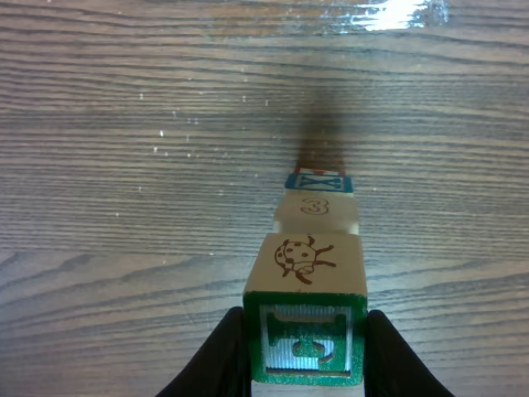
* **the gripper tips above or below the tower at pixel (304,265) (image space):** below
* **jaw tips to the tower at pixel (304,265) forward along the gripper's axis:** 0.6 centimeters
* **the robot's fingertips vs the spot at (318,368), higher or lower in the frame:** higher
